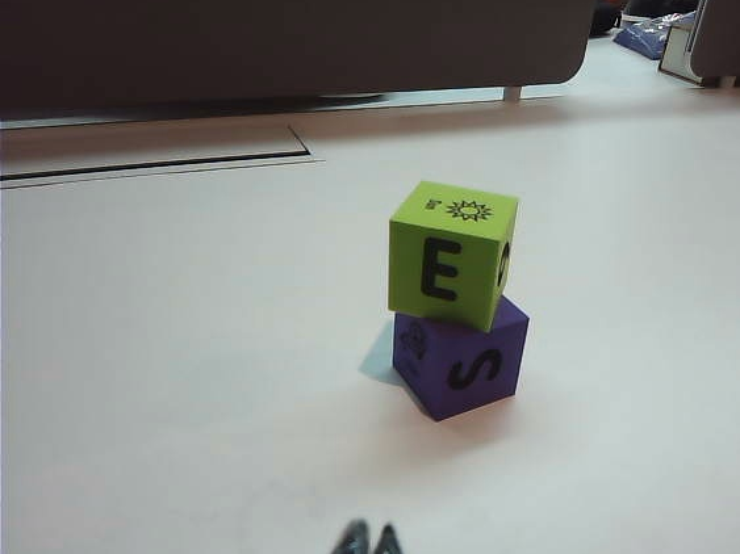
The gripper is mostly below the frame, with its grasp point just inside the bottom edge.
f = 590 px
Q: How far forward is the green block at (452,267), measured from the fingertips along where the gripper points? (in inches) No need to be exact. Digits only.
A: 7
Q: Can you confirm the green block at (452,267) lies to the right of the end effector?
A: Yep
